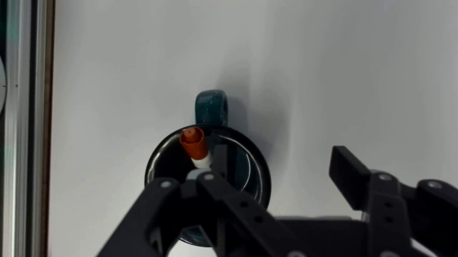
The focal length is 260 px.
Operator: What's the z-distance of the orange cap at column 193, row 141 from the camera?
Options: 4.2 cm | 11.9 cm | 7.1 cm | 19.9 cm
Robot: 19.9 cm
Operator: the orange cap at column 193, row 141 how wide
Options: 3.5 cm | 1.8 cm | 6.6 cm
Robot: 1.8 cm
